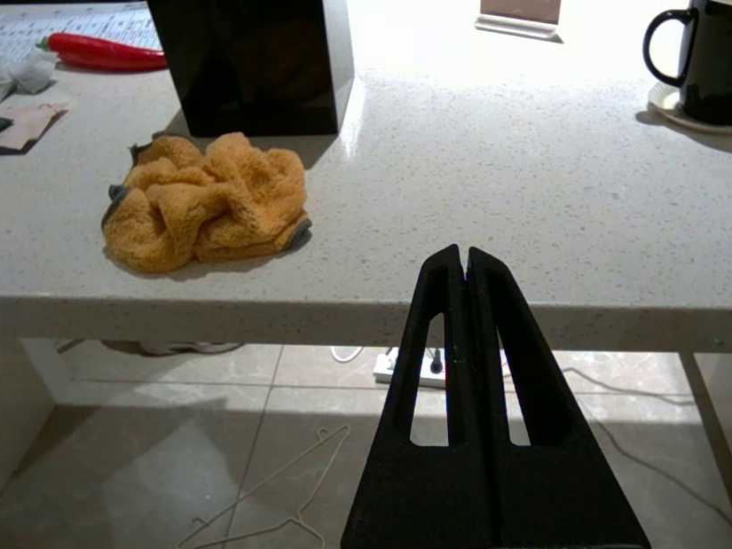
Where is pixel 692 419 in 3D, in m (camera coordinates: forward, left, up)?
(1.272, -0.771, -0.342)

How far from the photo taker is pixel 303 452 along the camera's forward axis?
131.6 cm

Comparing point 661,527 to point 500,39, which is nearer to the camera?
point 500,39

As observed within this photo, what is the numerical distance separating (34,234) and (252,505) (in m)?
0.963

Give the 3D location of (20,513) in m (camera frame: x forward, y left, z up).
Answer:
(1.291, 0.747, -0.523)

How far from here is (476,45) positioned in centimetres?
65.7

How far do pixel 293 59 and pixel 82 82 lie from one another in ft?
0.983

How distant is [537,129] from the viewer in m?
0.493

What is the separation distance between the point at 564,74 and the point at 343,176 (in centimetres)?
28.1

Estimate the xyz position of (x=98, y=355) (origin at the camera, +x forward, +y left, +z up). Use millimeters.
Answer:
(1612, 715, -220)

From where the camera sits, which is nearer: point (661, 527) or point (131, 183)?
point (131, 183)

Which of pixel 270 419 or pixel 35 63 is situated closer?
pixel 35 63

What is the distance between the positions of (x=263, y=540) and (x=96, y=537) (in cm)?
35.9

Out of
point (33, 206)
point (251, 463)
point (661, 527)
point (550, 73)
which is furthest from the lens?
point (251, 463)

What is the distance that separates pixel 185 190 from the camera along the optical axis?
14.82 inches

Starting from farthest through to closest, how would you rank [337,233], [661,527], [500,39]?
[661,527]
[500,39]
[337,233]

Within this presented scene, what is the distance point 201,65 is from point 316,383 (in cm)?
108.5

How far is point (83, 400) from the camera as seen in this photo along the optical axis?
150.6 cm

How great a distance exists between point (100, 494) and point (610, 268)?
1.302 meters

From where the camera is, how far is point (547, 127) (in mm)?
497

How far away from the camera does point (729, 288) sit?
32.3 centimetres

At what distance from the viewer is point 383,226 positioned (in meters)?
0.400

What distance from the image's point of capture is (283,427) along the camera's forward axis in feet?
4.507
